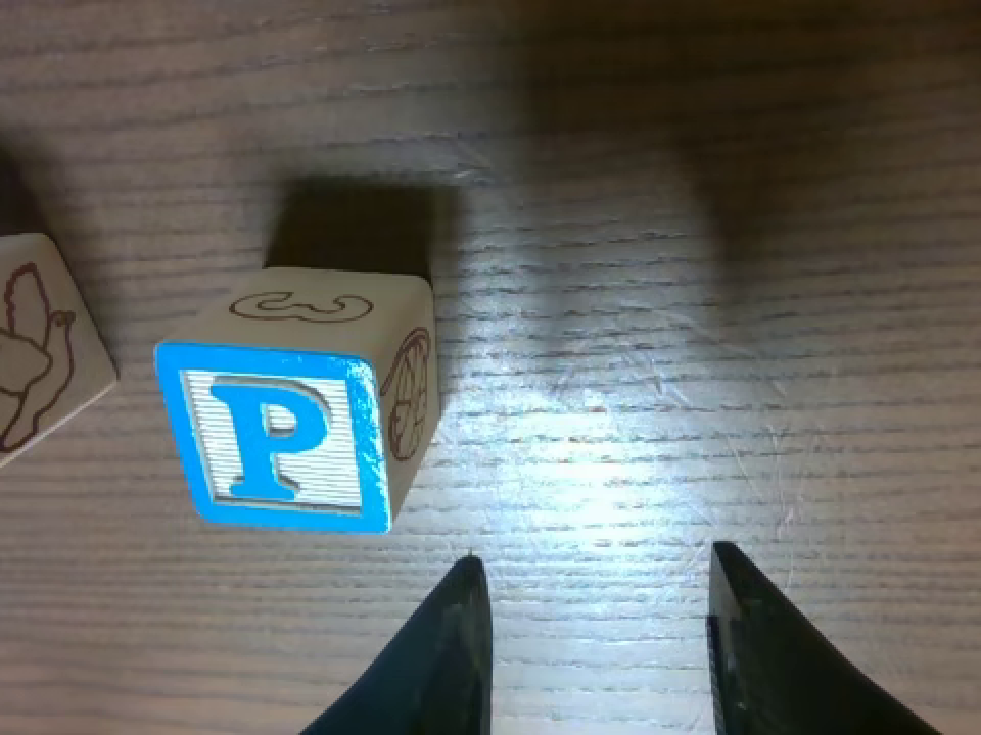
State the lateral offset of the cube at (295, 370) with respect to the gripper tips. 3.7 centimeters left
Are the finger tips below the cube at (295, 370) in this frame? yes
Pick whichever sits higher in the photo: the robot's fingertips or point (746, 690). the robot's fingertips
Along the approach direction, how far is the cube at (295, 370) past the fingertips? 0.6 centimeters
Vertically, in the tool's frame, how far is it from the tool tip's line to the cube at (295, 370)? 3.4 centimeters up
